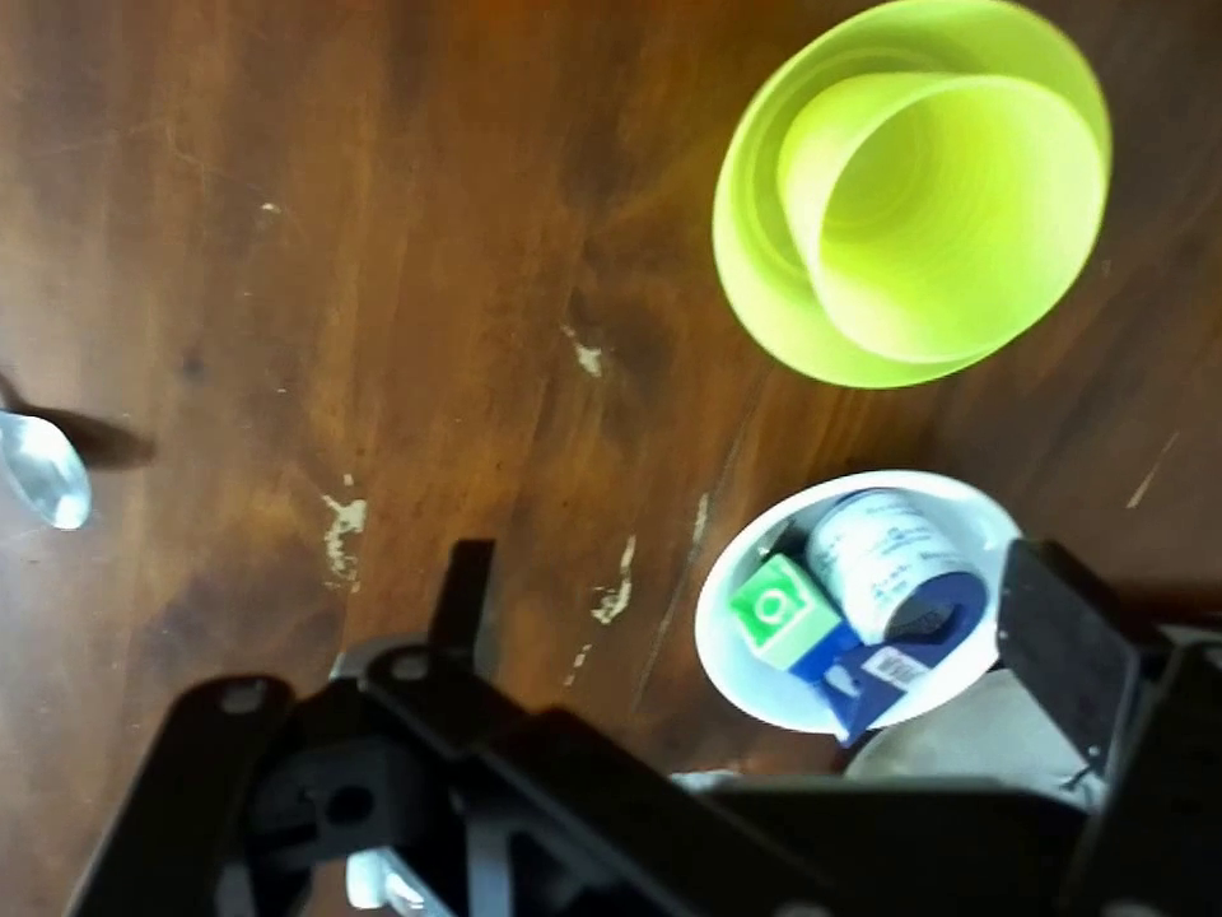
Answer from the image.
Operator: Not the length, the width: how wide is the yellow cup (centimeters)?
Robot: 9.4 centimeters
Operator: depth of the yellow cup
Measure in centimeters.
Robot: 31.4 centimeters
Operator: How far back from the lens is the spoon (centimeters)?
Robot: 36.0 centimeters
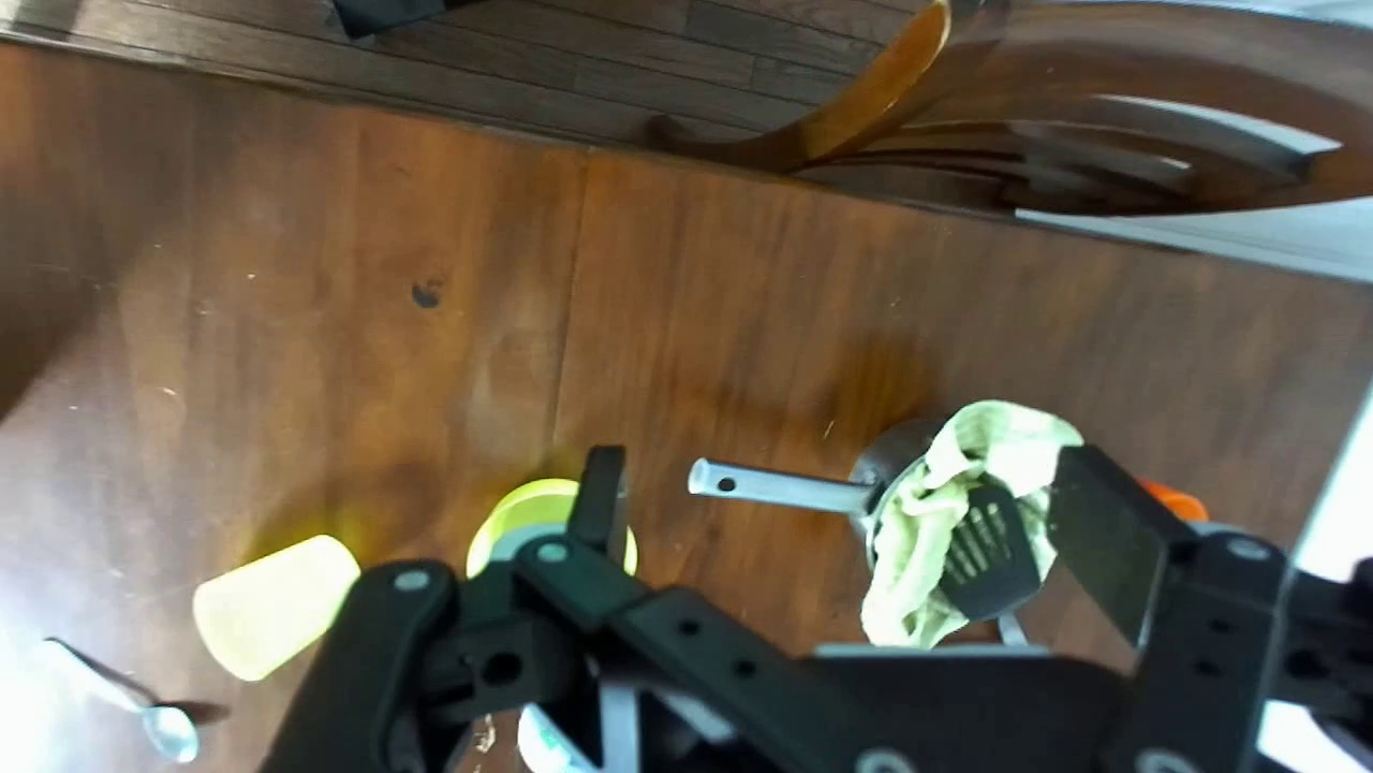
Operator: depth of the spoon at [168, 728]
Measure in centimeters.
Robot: 59.4 centimeters
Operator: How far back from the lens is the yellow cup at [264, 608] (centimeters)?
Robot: 52.6 centimeters
